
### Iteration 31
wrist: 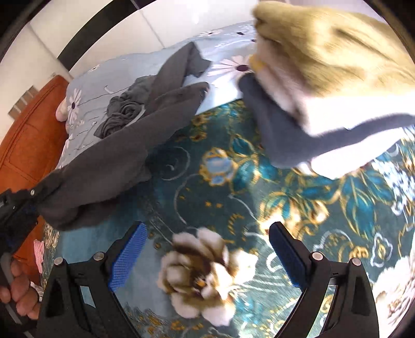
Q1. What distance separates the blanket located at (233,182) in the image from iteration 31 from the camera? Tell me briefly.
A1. Its depth is about 10.1 inches.


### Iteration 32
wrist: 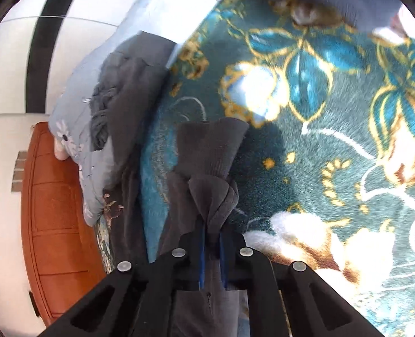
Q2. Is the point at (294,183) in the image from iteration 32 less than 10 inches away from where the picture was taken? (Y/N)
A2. Y


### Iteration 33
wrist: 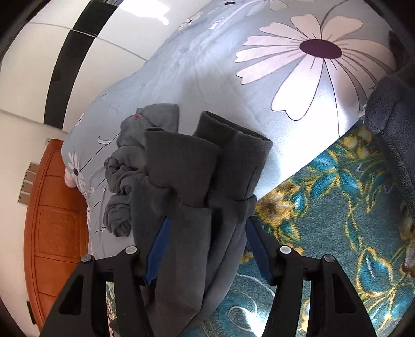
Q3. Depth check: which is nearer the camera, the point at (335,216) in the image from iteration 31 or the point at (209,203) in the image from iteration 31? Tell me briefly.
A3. The point at (335,216) in the image from iteration 31.

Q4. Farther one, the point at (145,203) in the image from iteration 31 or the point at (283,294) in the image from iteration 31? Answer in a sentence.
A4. The point at (145,203) in the image from iteration 31, it's more distant.


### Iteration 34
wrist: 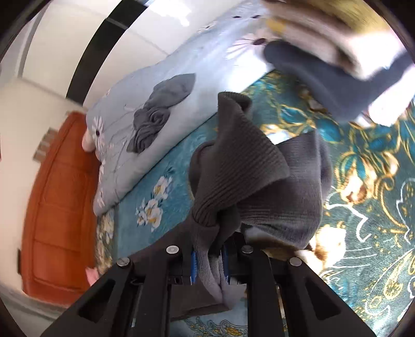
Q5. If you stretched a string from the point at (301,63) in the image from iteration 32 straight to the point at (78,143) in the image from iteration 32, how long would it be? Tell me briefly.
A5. Roughly 39.6 inches in a straight line.

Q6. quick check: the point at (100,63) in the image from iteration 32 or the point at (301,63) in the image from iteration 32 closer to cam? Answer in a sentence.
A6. The nearer one is the point at (301,63) in the image from iteration 32.

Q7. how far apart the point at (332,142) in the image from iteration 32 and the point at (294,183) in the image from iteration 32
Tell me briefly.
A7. 1.8 inches or so.

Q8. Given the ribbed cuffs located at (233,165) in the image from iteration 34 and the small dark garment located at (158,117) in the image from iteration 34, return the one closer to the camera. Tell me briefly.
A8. The closer one is the ribbed cuffs.

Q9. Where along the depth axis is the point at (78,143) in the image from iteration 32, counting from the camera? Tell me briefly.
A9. It's roughly 29.3 inches from the lens.

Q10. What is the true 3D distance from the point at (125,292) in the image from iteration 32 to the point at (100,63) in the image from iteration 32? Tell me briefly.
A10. Somewhere around 42.0 inches.

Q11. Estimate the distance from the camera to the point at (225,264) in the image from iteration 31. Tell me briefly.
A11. Approximately 7.9 inches.

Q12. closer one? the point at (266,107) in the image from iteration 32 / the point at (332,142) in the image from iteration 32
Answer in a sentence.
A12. I'd say the point at (332,142) in the image from iteration 32.

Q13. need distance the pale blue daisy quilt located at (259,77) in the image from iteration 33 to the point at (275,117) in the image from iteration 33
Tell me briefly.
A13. It comes to 2.2 inches.

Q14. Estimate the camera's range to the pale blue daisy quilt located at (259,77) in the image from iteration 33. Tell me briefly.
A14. That's 5.2 inches.

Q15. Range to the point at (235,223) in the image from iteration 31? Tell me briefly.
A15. 8.8 inches.

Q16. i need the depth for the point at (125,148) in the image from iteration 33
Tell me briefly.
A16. Close to 11.4 inches.

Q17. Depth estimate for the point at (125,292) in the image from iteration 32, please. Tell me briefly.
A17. 1.9 inches.

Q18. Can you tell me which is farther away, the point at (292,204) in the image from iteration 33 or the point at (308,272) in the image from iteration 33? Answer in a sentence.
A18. The point at (292,204) in the image from iteration 33 is deeper.

